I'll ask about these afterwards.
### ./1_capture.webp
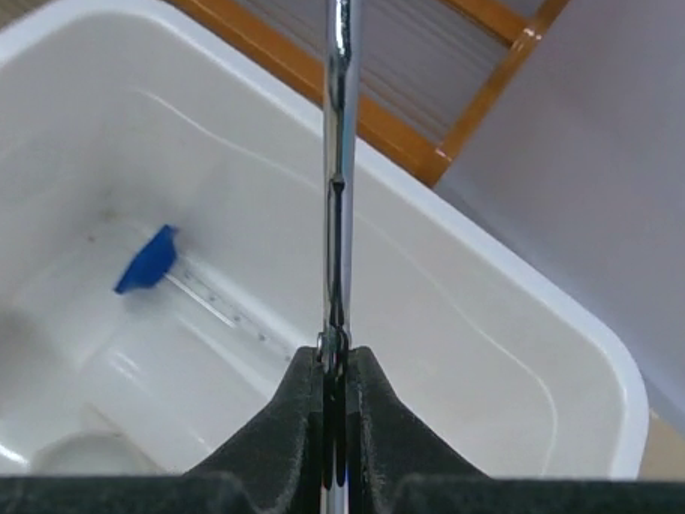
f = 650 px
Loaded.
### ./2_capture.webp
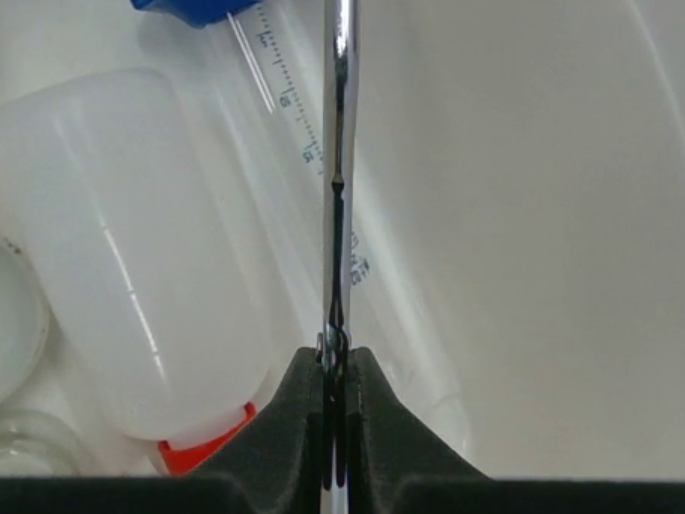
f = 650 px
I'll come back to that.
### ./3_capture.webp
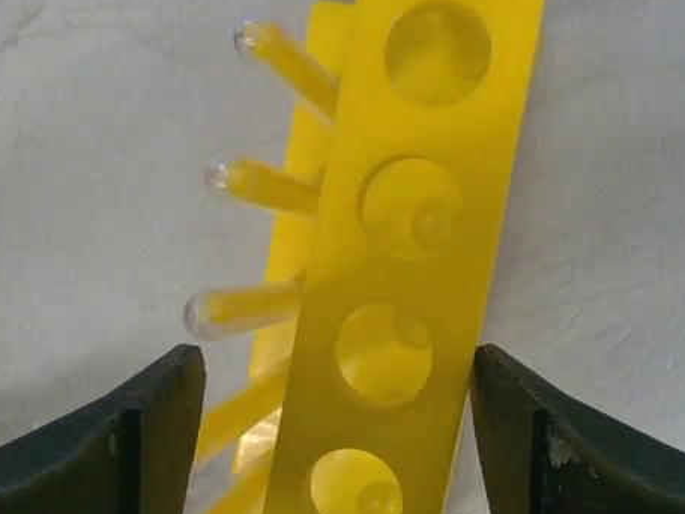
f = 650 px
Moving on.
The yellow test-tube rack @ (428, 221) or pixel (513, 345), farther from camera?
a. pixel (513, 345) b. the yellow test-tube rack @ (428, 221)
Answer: a
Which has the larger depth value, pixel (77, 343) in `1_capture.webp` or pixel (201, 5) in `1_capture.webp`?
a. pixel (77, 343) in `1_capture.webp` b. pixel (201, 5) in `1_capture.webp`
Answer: a
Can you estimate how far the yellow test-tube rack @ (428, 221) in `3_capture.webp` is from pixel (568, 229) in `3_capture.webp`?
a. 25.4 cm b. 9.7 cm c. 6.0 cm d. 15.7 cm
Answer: b
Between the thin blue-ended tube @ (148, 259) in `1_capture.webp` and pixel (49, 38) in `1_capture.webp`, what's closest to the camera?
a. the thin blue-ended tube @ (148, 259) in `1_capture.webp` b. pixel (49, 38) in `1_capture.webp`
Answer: b
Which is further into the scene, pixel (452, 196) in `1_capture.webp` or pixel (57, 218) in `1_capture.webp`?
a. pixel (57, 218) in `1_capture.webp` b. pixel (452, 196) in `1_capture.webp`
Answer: b
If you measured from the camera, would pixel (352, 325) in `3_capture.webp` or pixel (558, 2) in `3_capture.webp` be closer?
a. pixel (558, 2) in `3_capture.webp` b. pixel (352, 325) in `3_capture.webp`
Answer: b
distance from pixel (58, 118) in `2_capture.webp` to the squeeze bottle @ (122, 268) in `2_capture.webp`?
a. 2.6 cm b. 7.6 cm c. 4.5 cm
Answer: c
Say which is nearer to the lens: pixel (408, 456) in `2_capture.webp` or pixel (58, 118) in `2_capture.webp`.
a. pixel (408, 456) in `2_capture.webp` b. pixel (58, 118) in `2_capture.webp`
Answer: a
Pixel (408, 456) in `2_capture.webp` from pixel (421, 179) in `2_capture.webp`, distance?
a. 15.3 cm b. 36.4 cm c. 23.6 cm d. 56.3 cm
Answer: a
